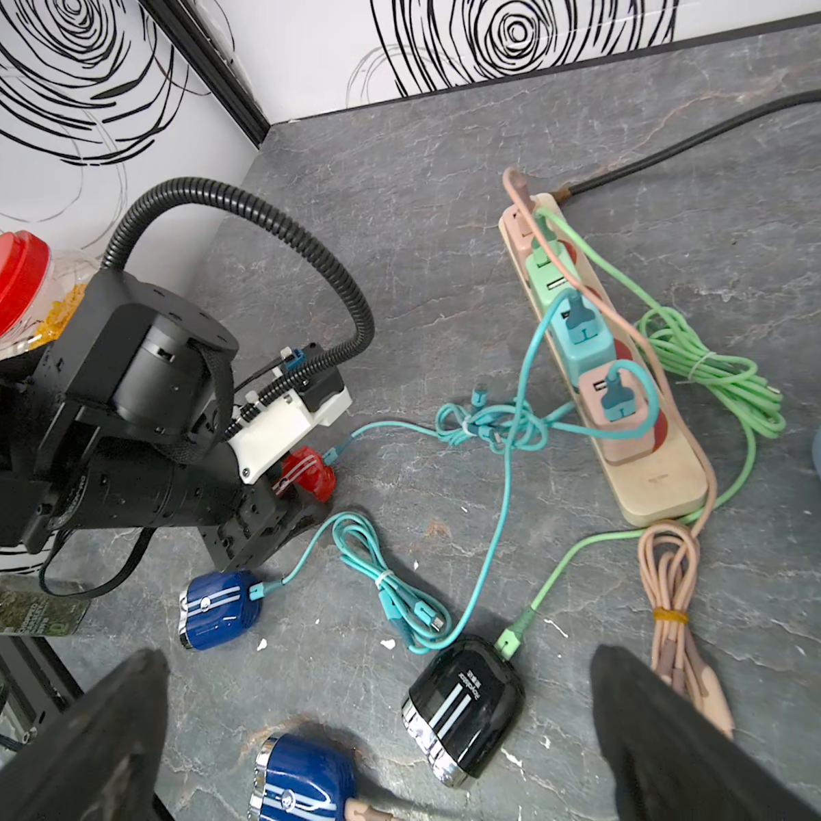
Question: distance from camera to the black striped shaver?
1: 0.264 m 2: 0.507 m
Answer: 1

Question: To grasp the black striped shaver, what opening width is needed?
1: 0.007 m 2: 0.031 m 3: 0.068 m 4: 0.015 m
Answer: 3

